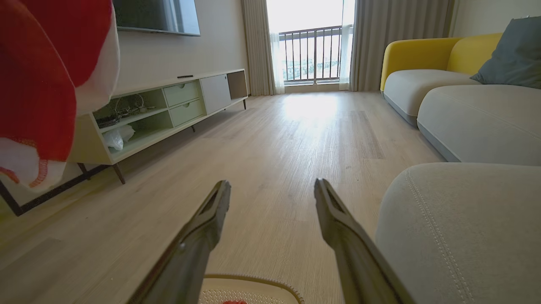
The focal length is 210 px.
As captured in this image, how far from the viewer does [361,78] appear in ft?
10.48

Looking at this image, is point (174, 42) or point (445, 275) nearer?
point (445, 275)

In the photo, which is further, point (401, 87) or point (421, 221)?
point (401, 87)

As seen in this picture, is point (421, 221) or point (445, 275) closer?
point (445, 275)

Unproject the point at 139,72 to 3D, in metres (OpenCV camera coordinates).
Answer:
(-1.024, -0.625, 1.631)

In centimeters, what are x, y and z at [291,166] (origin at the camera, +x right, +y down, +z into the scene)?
(12.9, 8.8, 121.7)

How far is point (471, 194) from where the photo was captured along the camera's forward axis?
339 millimetres

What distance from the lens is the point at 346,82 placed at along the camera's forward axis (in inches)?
131.07

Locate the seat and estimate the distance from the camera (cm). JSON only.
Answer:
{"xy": [465, 220], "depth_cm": 30.2}

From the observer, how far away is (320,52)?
339.2 centimetres

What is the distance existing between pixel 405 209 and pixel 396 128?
143.5cm

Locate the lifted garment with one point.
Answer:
(38, 63)

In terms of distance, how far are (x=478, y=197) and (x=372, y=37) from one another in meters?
3.34

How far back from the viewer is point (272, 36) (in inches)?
129.72

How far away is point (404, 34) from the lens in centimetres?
284.8

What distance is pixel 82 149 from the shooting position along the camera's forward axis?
1165 mm

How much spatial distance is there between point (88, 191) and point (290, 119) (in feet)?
5.49

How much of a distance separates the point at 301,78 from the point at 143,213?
3.28 metres

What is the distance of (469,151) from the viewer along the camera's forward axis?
34.18 inches
